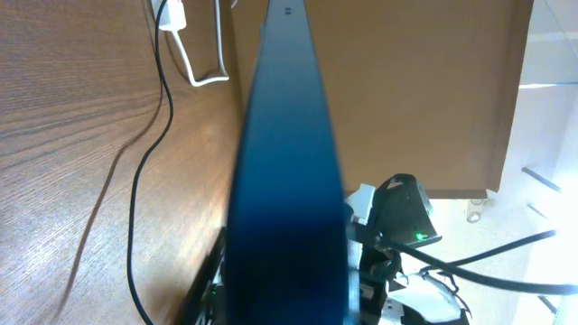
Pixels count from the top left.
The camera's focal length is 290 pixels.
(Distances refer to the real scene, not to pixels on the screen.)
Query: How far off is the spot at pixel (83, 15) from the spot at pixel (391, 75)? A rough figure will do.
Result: 74 centimeters
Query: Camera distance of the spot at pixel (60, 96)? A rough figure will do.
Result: 26 centimeters
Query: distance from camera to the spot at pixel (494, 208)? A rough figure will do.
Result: 265 centimeters
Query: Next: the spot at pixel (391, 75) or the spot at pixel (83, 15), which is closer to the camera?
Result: the spot at pixel (83, 15)
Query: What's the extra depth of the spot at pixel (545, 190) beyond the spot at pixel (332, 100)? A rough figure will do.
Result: 164 centimeters
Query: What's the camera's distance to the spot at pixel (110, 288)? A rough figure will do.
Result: 31 centimeters
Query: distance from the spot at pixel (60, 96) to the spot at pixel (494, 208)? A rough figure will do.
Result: 321 centimeters
